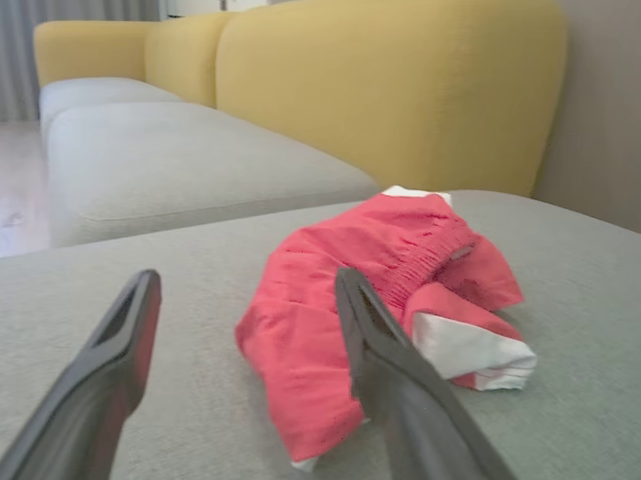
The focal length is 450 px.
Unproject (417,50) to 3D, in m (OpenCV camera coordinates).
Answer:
(0.164, -0.327, 0.806)

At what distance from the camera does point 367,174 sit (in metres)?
0.89

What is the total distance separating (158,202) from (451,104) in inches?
20.25

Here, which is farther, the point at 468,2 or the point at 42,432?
the point at 468,2

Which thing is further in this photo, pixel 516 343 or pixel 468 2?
pixel 468 2

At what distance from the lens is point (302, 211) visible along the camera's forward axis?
53.5cm

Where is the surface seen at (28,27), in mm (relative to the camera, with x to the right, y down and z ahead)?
(-2044, -1516, 2853)

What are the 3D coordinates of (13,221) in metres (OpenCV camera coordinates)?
(-1.029, -0.063, 1.355)

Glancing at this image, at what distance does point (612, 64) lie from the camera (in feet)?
2.79

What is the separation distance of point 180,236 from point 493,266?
0.28 m

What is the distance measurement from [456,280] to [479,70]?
57.6cm

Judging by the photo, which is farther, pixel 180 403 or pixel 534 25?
pixel 534 25

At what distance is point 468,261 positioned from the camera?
0.33 m

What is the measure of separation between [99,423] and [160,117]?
4.080 feet

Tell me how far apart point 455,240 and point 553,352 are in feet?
0.34

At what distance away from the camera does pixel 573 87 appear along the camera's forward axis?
909 mm

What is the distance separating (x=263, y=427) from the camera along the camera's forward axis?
8.94 inches

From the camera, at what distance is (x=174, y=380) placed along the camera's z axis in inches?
9.66

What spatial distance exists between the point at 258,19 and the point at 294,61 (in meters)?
0.30

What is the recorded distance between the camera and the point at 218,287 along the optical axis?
1.117 ft

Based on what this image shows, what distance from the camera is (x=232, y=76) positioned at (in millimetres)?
1499

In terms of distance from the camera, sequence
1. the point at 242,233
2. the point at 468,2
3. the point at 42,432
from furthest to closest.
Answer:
the point at 468,2 > the point at 242,233 > the point at 42,432

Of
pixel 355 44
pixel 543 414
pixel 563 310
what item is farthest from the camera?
pixel 355 44
